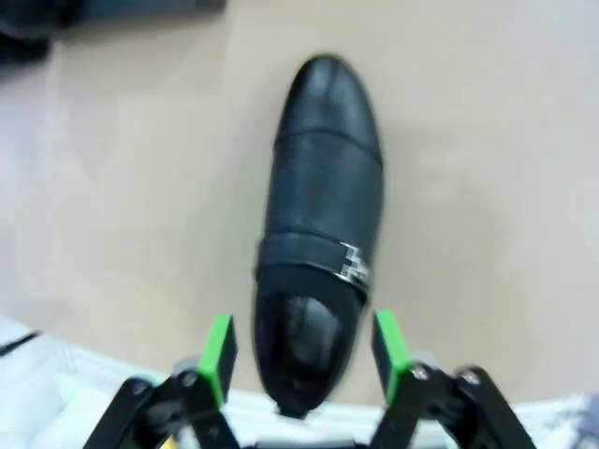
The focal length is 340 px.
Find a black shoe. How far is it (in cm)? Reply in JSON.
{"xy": [325, 195], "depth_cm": 21.9}
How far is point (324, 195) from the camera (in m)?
0.219
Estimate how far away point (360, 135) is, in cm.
23.1
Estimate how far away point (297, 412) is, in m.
0.220
